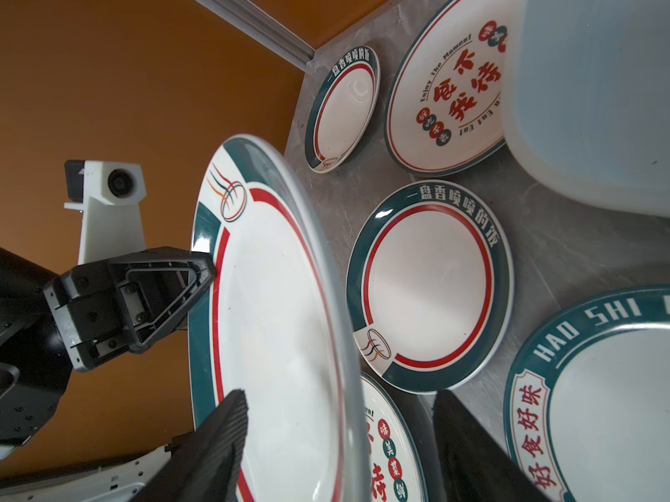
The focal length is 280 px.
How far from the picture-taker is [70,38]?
0.493 m

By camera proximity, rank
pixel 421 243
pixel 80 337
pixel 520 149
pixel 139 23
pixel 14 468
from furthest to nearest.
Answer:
1. pixel 14 468
2. pixel 139 23
3. pixel 421 243
4. pixel 80 337
5. pixel 520 149

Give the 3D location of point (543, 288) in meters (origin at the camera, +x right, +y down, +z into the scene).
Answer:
(0.162, 0.027, 0.218)

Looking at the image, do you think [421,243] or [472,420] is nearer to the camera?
[472,420]

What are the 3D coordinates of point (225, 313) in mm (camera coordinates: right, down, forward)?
(-76, 41, 198)

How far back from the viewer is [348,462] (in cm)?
7.0

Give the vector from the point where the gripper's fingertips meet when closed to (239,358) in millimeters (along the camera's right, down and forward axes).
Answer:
(-60, 16, 85)

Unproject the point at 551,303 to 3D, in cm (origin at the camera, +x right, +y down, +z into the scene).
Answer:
(16.4, 3.7, 21.3)

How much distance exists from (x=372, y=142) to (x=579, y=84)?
0.253 m

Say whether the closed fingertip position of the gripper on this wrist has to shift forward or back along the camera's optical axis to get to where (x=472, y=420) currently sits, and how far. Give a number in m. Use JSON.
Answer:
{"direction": "back", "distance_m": 0.018}

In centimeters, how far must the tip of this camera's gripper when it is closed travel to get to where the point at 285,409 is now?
5.2

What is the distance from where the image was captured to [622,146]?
0.188 meters

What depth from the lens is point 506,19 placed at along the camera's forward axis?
0.270 meters

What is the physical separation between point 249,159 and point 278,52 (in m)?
0.685

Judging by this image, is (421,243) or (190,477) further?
(421,243)

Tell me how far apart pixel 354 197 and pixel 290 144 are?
31.3 centimetres

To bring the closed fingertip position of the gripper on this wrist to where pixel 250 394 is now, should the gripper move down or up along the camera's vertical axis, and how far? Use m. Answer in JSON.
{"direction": "down", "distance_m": 0.030}

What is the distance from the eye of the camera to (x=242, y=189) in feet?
0.486

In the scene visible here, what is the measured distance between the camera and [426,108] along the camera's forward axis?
0.339m

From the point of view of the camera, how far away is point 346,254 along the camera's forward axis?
1.395 ft

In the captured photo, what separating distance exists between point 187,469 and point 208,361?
0.513 ft

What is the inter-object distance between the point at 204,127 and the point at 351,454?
2.275 feet

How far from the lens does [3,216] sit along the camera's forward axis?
0.501 m

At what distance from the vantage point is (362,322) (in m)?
0.350

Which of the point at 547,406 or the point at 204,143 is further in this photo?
the point at 204,143

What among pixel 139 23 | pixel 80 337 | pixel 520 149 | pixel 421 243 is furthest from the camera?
pixel 139 23

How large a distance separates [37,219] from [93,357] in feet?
1.673
